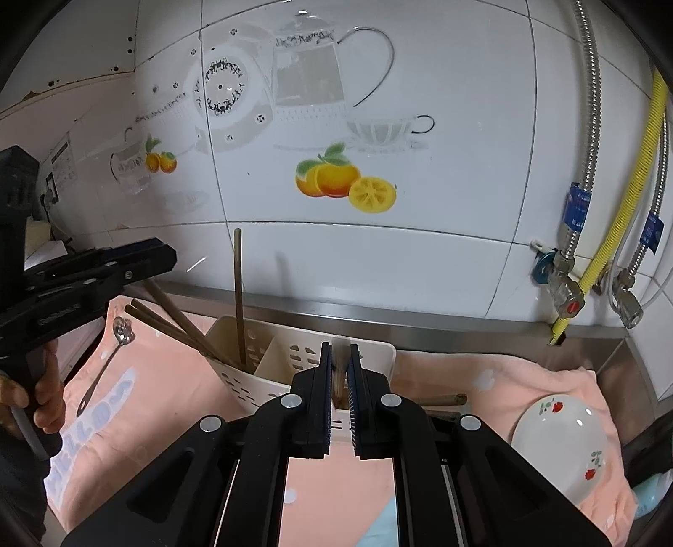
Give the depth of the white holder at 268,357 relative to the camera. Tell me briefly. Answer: Looking through the camera, the white holder at 268,357 is about 26.9 cm away.
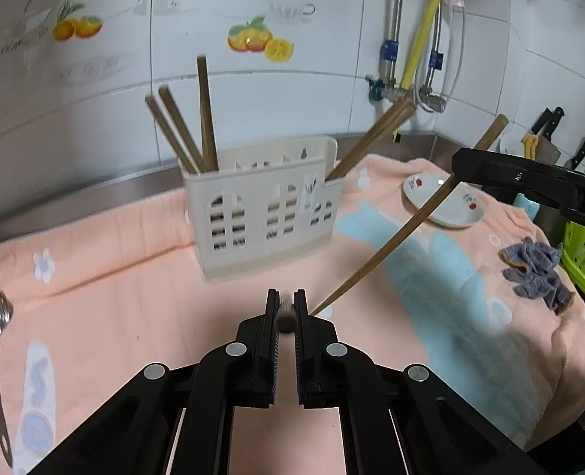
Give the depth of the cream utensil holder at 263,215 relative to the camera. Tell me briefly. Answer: Looking through the camera, the cream utensil holder at 263,215 is about 28.3 cm away.
